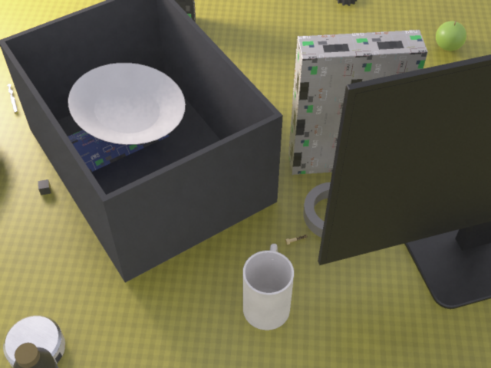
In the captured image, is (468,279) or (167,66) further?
(167,66)

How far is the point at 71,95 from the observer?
45.57 inches

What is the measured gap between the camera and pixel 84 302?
108.9 cm

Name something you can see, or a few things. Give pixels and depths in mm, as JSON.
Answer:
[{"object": "mug", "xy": [267, 279], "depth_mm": 1078}, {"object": "can", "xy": [34, 333], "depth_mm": 1017}]

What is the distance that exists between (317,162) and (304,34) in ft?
1.276

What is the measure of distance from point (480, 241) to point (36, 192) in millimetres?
771

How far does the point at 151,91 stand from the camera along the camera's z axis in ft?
3.987

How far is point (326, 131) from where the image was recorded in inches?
45.84

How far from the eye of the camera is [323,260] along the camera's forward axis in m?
1.006

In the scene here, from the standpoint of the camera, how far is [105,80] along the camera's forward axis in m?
1.208

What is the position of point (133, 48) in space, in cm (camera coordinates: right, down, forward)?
(-21.4, -25.9, 131.3)

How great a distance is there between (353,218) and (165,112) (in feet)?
1.362

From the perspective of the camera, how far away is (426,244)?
1.146m

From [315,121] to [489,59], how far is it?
1.351 feet

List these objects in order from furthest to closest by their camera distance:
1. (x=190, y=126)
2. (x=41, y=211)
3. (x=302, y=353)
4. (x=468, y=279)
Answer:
(x=190, y=126)
(x=41, y=211)
(x=468, y=279)
(x=302, y=353)

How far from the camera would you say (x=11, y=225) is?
3.873 feet

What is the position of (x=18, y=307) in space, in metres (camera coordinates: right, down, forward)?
(-0.359, 0.194, 1.084)

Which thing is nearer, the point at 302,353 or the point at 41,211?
the point at 302,353
